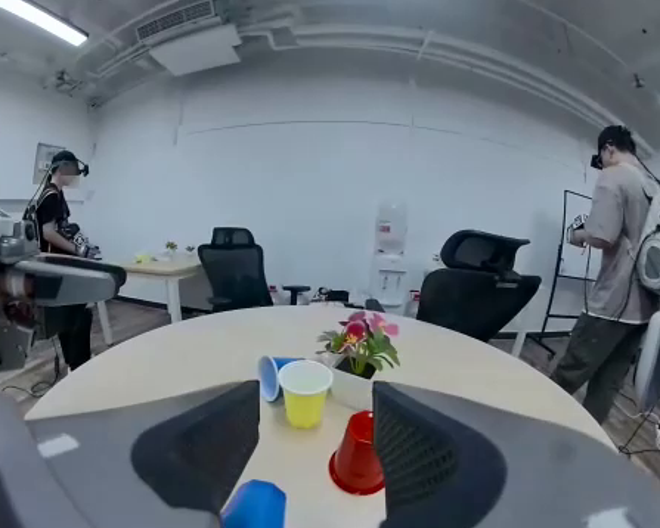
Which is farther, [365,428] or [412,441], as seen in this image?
[365,428]

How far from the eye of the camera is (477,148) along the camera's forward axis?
1.941 metres

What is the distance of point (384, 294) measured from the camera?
76.04 inches

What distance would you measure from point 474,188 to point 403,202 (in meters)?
0.876

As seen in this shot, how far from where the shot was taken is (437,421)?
6.4cm

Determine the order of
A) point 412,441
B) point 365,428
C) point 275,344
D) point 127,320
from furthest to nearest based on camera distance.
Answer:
point 127,320 > point 275,344 > point 365,428 > point 412,441

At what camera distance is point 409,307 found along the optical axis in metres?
1.996

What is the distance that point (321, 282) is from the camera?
2179 mm

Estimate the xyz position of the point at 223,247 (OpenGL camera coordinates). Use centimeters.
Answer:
(-80.2, 13.4, -157.3)

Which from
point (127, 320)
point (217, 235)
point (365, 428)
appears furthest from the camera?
point (127, 320)

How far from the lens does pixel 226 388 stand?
0.306 feet

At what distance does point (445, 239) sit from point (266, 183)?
1850 mm

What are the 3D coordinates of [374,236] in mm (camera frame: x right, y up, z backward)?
(424, 263, -2107)

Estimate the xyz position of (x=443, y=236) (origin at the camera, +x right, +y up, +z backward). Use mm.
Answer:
(1119, 274, -2067)

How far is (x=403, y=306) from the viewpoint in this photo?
76.75 inches

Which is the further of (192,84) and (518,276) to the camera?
(192,84)

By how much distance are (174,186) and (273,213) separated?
1.270 meters

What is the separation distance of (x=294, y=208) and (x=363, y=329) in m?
1.952

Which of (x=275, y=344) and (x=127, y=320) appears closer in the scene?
(x=275, y=344)

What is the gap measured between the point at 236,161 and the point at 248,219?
24.83 inches

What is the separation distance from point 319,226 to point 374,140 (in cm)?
99.8

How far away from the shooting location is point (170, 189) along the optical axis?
2154mm

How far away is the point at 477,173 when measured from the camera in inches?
77.67
